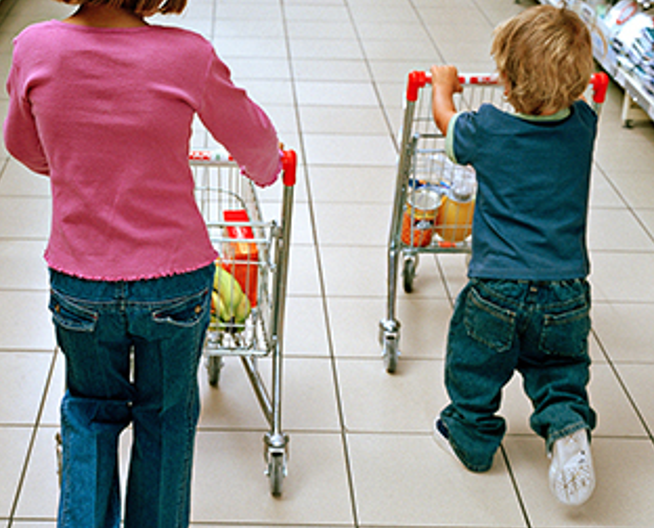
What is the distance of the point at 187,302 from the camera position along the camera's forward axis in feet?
6.83

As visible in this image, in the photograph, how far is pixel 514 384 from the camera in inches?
136

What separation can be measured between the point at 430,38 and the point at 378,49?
1.41 ft

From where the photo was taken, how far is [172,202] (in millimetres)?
1996

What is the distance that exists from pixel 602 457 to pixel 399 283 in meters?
1.12

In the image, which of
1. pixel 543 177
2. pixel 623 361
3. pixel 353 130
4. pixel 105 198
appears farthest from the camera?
pixel 353 130

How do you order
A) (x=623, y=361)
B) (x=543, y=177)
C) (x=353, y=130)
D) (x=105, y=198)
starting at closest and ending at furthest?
1. (x=105, y=198)
2. (x=543, y=177)
3. (x=623, y=361)
4. (x=353, y=130)

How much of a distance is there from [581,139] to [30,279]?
2.02 m

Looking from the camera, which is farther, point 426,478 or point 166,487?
point 426,478

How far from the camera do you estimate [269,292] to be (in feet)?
9.22

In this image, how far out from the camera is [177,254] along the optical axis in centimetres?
202

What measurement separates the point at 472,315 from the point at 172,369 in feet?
3.25

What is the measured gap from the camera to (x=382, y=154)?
5.13 metres

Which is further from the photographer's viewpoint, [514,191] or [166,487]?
[514,191]

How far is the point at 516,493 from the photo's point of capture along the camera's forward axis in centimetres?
295

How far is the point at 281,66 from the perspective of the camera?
6248mm

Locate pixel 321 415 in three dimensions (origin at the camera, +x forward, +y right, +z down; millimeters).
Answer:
(3207, -17, 443)

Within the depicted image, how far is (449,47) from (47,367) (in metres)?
4.11

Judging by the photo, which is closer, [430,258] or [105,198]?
[105,198]

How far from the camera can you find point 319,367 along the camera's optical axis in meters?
3.44

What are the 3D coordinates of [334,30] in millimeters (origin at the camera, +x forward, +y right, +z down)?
(6967, 41, -1469)

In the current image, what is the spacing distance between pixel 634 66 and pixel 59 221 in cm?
414

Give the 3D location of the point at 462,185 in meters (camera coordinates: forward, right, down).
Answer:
(3.18, 0.38, -0.22)
